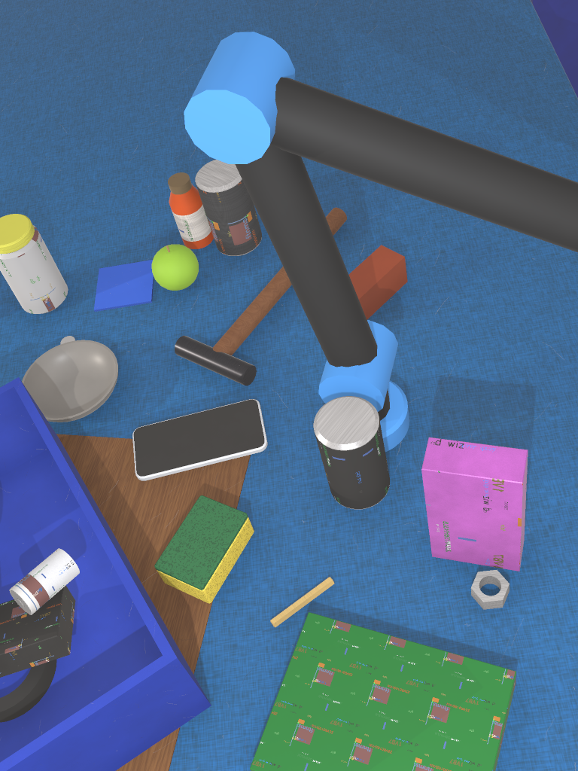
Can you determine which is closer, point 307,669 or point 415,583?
point 307,669

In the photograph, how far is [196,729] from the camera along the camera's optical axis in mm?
862

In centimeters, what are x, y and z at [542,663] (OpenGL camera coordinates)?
(23.4, -25.7, -84.2)

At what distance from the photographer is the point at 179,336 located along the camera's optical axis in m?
1.185

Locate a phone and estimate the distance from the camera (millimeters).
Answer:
[199,440], 1061 millimeters

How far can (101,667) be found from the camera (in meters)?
0.913

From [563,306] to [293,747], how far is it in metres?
0.607

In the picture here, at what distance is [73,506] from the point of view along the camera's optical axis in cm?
104.1

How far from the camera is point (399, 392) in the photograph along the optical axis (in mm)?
1020

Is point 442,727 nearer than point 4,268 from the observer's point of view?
Yes

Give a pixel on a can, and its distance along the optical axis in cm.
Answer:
(228, 208), 118.9 cm

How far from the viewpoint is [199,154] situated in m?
1.419

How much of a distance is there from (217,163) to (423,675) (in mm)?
701

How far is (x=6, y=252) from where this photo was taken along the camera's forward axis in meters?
1.164

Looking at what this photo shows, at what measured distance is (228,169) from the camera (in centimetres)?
118.3

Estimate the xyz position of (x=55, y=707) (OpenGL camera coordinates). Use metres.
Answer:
(-0.230, -0.317, -0.896)

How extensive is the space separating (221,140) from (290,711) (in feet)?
1.652

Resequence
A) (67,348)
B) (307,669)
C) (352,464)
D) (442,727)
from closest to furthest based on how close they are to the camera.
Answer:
(442,727) < (307,669) < (352,464) < (67,348)

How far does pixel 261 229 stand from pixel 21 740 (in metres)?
0.728
